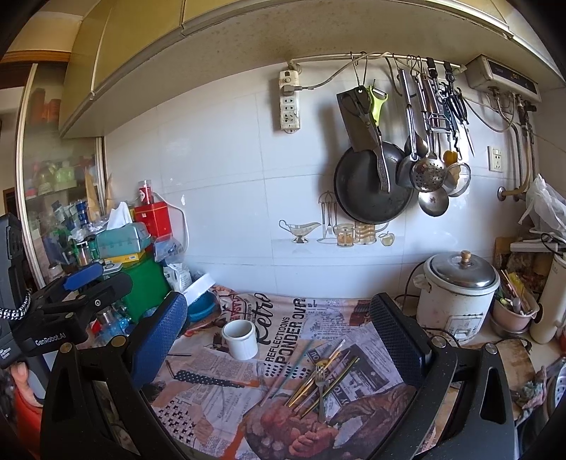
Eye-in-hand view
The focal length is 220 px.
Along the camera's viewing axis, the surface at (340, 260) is 689 mm out.
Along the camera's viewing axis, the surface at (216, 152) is 693 mm out.
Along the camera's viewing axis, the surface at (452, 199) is 530 mm out.
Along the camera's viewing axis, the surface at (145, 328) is 77 mm out.
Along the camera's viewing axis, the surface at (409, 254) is 619 mm out.
